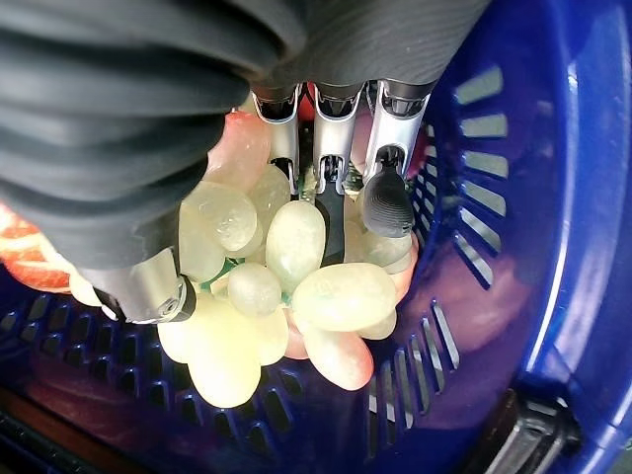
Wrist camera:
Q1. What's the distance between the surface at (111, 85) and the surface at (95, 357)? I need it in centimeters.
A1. Around 27.6cm.

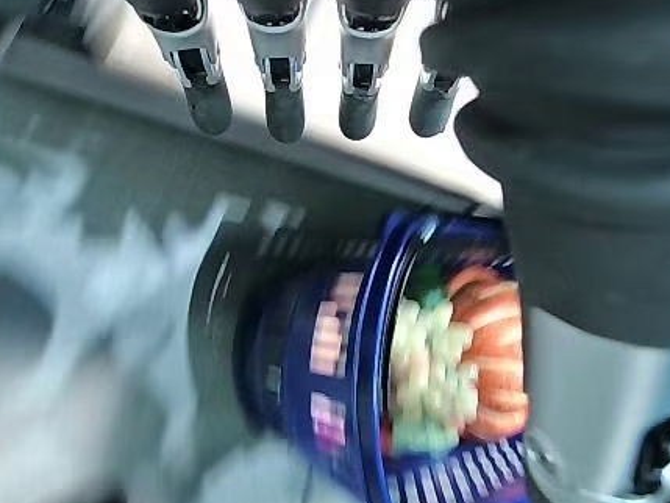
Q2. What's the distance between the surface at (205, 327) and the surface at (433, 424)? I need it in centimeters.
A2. Around 32.5cm.

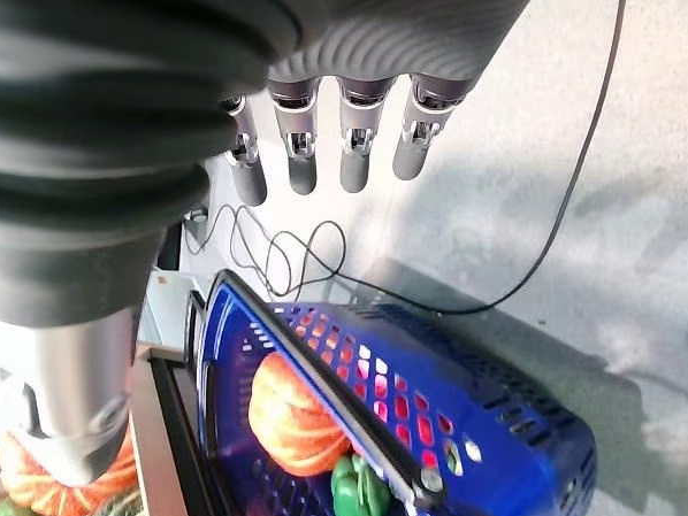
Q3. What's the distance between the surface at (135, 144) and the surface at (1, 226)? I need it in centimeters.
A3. Around 1.9cm.

